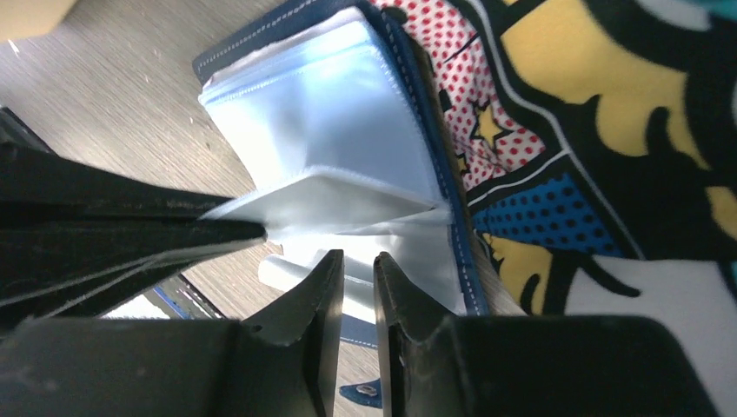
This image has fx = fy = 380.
If you measured straight from the spot at (44,122) to the spot at (457,253) with a ruler, what would you get? Report lengths in centimeters. Just the number.
37.3
Which sits closer to the camera, the spot at (341,60) or the spot at (44,122), in this frame?
spot at (341,60)
Distance of the spot at (457,253) from the lens? Report lengths in centimeters. Just the number.
13.4
